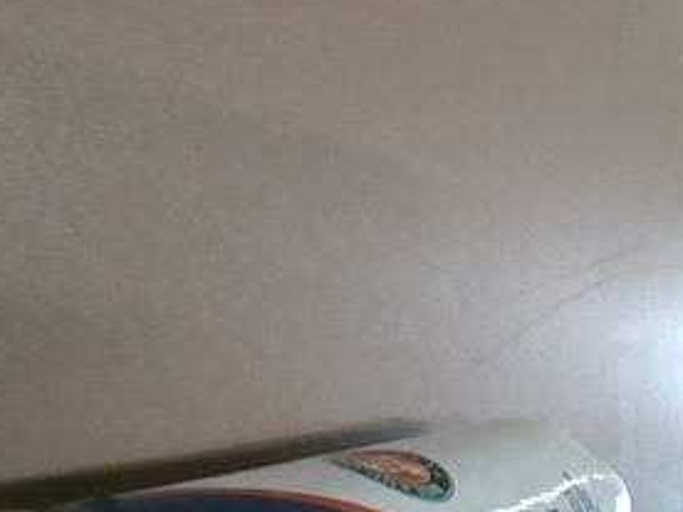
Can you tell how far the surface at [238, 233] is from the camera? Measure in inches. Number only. 9
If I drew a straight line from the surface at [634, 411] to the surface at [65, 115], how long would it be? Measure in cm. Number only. 41
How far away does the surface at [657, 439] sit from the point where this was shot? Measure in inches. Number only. 22
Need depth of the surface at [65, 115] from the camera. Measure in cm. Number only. 19
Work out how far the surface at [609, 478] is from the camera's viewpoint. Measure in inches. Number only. 11
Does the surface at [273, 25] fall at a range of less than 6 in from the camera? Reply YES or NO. NO
